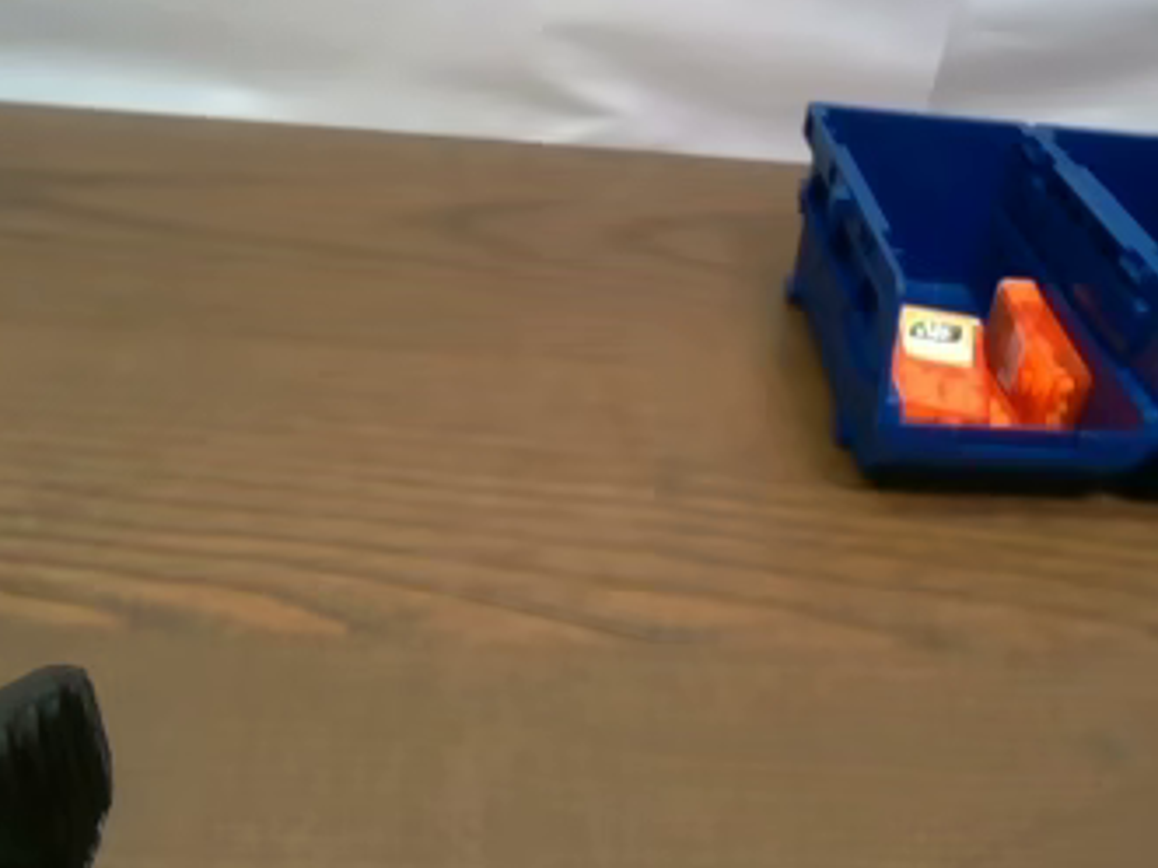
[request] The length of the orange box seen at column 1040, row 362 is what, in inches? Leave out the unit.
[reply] 2.2
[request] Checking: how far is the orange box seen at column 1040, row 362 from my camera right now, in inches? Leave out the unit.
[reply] 15.4
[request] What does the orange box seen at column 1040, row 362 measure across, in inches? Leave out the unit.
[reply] 1.1
